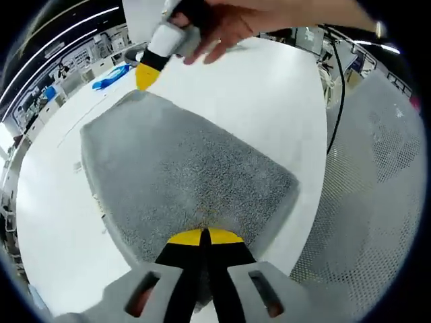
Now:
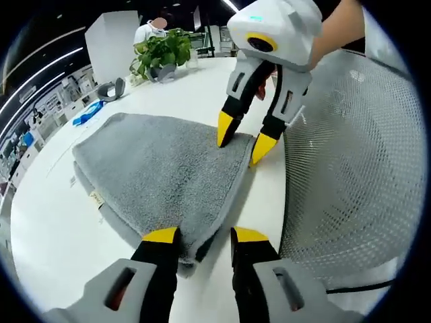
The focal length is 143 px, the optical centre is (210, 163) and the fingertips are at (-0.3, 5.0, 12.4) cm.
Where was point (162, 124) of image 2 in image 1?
[183, 120]
